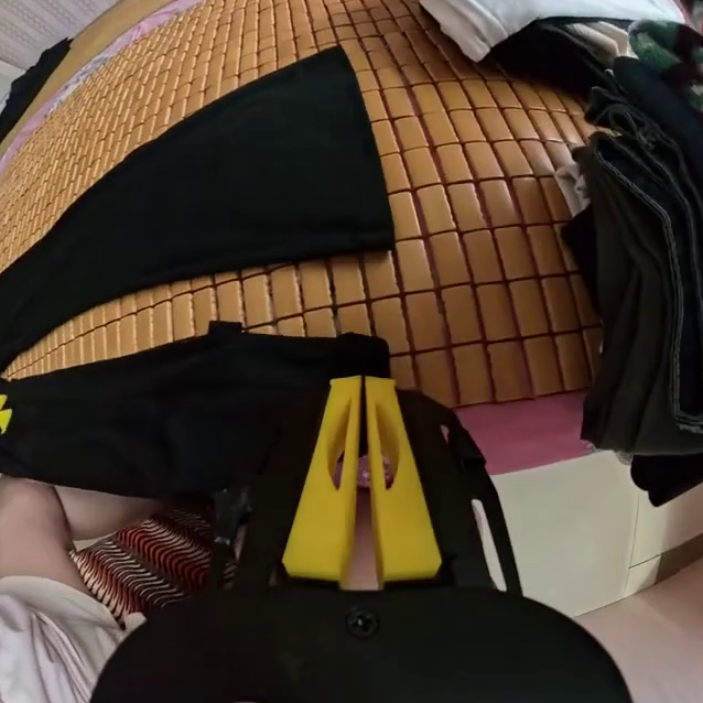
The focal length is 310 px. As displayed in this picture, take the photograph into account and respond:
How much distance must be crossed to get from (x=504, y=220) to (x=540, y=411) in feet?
0.394

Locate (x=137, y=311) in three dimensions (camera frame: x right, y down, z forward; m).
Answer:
(-0.179, -0.037, 0.224)

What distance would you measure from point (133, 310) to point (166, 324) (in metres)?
0.046

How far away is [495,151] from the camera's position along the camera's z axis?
7.00 inches

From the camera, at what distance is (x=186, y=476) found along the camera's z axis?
20.7cm

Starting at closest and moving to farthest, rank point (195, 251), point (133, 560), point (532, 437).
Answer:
point (532, 437) → point (195, 251) → point (133, 560)

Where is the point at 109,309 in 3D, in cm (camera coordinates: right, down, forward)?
(-22.0, -4.3, 23.2)

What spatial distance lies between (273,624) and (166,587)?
0.413m

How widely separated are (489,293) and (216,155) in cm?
24.0

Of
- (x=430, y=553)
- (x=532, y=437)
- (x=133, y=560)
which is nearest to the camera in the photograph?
(x=430, y=553)

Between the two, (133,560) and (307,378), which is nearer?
(307,378)

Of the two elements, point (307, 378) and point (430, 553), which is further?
point (307, 378)

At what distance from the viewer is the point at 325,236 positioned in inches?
7.53

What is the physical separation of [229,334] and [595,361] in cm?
23.5

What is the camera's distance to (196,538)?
0.397 m

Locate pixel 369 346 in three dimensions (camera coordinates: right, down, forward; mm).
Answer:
(11, -3, 180)

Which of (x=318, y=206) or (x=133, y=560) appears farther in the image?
(x=133, y=560)

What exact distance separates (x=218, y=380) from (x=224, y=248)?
9.4 cm

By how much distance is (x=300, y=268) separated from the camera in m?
0.196

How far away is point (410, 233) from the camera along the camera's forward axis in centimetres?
18.5

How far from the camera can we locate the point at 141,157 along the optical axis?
244mm

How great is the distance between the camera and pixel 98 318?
234 mm

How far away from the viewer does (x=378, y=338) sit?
0.179 metres
